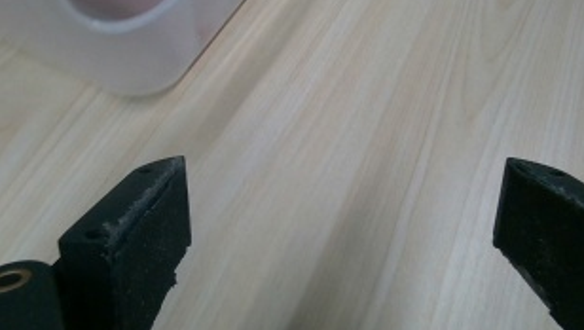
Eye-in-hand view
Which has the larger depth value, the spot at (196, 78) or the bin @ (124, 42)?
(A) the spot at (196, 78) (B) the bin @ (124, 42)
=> A
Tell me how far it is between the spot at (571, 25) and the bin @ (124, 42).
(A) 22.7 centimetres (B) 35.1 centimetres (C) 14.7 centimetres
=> A
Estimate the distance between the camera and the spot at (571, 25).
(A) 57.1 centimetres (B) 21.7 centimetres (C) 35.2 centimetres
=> B
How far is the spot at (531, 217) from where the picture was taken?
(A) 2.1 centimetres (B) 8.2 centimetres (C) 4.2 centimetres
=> B
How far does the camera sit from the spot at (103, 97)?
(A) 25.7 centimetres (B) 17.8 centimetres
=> B
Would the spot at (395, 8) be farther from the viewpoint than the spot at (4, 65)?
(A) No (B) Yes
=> B
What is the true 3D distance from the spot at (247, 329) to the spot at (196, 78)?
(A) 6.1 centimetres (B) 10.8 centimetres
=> B
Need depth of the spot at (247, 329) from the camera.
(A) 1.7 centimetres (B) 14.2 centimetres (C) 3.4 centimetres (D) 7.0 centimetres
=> B
